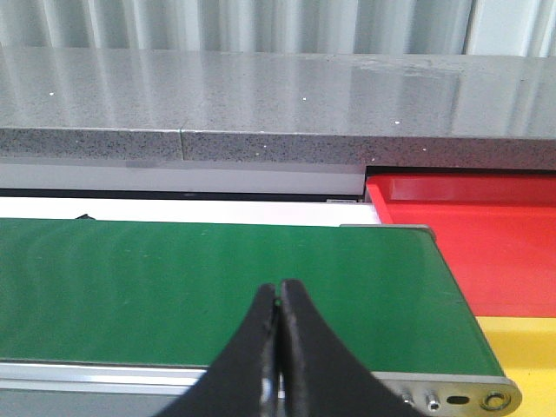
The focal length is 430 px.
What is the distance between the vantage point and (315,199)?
1.836 ft

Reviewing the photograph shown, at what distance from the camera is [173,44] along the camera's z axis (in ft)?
3.146

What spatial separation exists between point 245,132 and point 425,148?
21.1cm

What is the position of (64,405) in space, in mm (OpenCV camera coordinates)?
(-120, 118, 246)

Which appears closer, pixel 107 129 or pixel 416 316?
pixel 416 316

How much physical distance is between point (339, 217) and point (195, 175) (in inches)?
7.43

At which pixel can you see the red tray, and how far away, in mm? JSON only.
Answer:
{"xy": [469, 244], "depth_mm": 463}

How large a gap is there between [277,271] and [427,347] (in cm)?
10.9

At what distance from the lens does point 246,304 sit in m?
0.276

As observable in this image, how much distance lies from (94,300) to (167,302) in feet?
0.156

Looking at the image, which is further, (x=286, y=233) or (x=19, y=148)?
(x=19, y=148)

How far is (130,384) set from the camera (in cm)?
23.7

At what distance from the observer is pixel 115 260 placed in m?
0.316

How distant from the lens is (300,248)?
1.083ft

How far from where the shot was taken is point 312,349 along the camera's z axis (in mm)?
79

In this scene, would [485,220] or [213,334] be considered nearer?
[213,334]

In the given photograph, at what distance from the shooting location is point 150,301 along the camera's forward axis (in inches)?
10.93

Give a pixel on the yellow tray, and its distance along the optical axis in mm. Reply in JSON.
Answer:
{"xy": [530, 347], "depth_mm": 313}

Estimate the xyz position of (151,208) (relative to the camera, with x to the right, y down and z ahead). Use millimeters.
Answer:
(-154, 13, 532)
